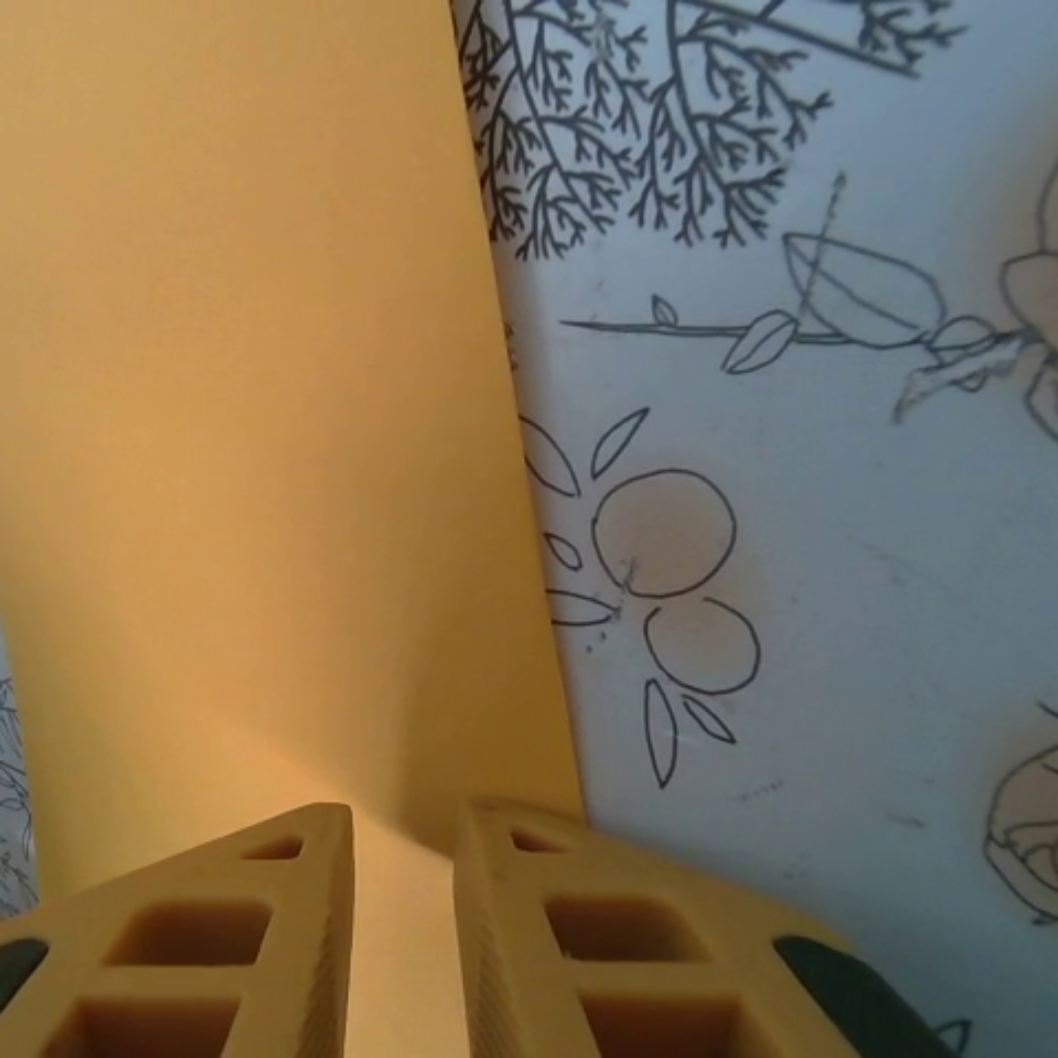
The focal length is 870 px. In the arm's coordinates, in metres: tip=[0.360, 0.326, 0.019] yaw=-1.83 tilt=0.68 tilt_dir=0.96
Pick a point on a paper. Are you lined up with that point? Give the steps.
Paper: at (203, 441)
Spot straight below the gripper: (422, 832)
Gap right in the image ≈ -0.031 m
Gap up in the image ≈ 0.042 m
Image right, in the arm's axes = (cos(yaw), sin(yaw)) = (cos(-1.83), sin(-1.83)) = (-0.256, -0.967)
Image up, in the arm's axes = (-sin(yaw), cos(yaw)) = (0.967, -0.256)
Move = gap right * image right + gap up * image up = -0.031 * (-0.256, -0.967) + 0.042 * (0.967, -0.256) = (0.049, 0.019) m
New position = tip + move = (0.360, 0.326) + (0.049, 0.019) = (0.409, 0.345) m
Length of the move = sqrt(0.049^2 + 0.019^2) = 0.053 m
Lined up (within 0.02 m)? 0.053 >= 0.02, so no
